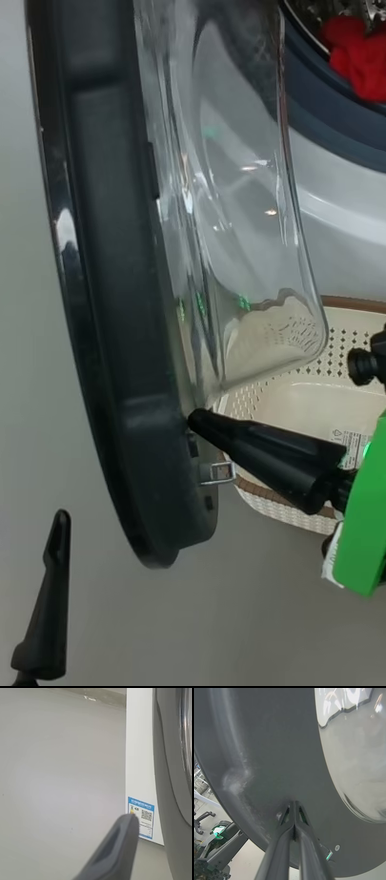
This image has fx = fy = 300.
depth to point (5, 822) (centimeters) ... 89.7
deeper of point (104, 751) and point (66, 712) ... point (66, 712)
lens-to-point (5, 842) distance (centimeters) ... 83.0
